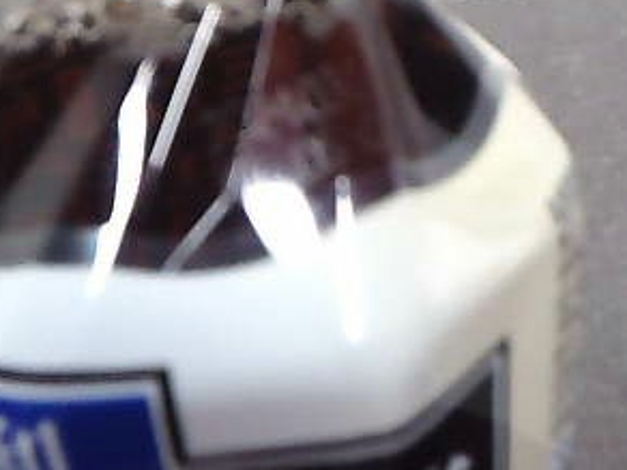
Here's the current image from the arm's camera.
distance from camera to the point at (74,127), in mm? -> 67
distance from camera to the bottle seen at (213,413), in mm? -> 59
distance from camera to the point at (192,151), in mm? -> 65
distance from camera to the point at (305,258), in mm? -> 61
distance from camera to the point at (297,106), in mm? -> 70
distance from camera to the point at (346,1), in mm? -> 82
